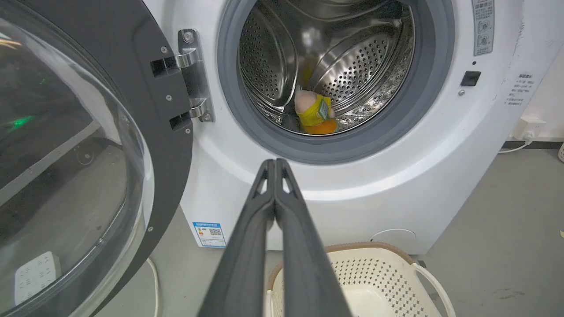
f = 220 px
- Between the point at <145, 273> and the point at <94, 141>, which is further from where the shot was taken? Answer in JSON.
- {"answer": "point at <145, 273>"}
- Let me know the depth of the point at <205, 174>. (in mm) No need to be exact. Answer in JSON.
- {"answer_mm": 427}
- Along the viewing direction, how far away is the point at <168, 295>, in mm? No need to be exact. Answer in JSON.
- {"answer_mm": 520}
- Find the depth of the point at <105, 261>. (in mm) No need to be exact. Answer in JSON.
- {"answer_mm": 232}
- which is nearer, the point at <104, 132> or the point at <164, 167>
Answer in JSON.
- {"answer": "point at <104, 132>"}
